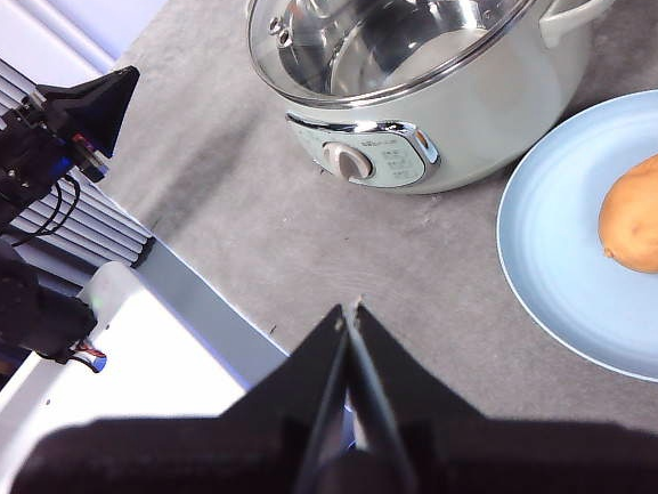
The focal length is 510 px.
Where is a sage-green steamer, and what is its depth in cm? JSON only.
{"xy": [477, 118], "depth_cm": 33.9}
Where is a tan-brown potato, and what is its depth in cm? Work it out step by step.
Position in the image: (657, 208)
Edges: (651, 156), (651, 273)
Size in pixels = 273 − 156 = 117 px
Physical size ≈ 6.9 cm
Distance = focal length × physical size / size in pixels = 510 × 6.9 / 117 = 30.1 cm
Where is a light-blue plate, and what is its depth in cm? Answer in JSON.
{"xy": [557, 266], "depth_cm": 35.4}
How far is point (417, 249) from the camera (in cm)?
41.4
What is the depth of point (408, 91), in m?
0.32
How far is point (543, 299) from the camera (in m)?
0.34
